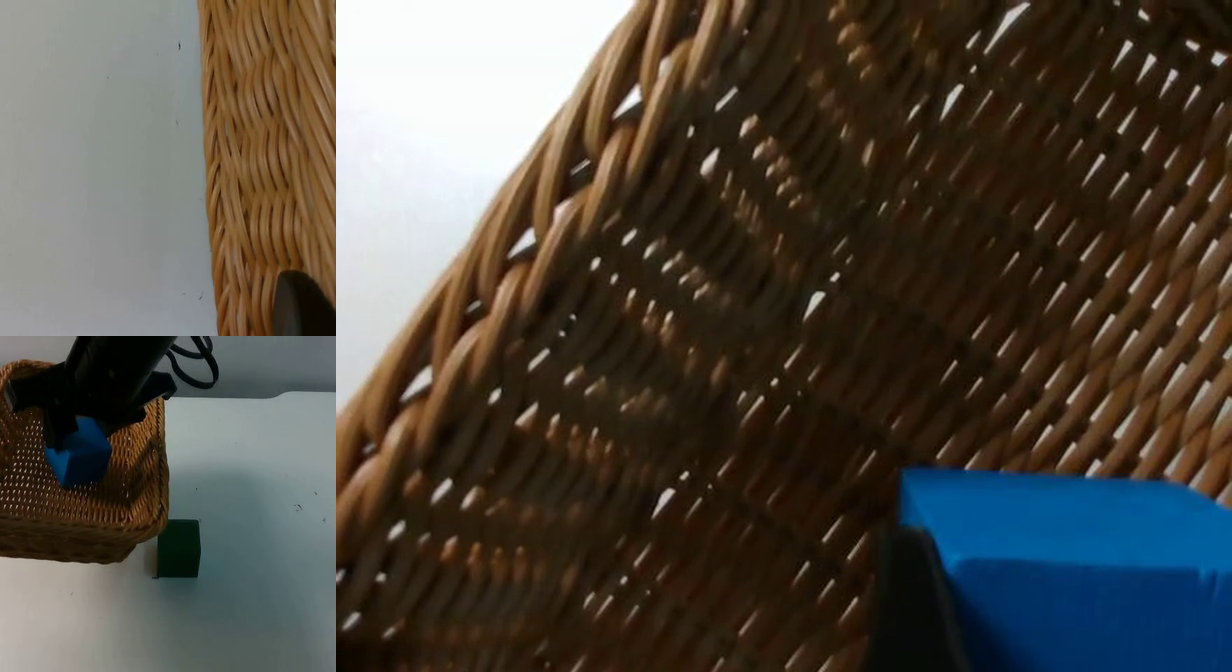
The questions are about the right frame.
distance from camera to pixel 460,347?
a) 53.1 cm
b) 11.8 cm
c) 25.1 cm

b) 11.8 cm

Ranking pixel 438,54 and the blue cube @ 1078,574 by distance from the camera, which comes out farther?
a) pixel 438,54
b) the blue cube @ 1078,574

a) pixel 438,54

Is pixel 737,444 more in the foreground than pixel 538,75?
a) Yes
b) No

a) Yes

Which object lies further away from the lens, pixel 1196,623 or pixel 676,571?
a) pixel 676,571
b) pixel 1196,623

a) pixel 676,571

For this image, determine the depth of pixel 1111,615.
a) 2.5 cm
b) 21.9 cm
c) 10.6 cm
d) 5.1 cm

c) 10.6 cm

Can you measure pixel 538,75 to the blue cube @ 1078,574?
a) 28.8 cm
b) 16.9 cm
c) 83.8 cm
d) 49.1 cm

a) 28.8 cm

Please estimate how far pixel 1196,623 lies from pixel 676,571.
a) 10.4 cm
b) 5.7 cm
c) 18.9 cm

a) 10.4 cm

